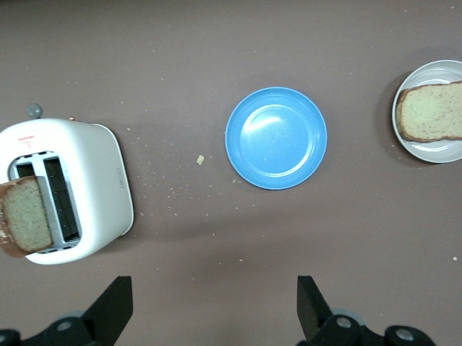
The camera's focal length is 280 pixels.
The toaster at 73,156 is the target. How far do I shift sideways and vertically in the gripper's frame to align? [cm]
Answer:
Move 22.7 centimeters left and 6.9 centimeters up.
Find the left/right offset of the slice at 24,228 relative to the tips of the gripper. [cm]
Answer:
About 27.2 centimeters left.
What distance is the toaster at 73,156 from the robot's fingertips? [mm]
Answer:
Roughly 346 millimeters.
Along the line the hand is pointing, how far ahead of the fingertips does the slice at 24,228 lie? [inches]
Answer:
8.2 inches.
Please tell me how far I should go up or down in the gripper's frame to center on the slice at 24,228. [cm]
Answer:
You'd move 2.8 centimeters down.
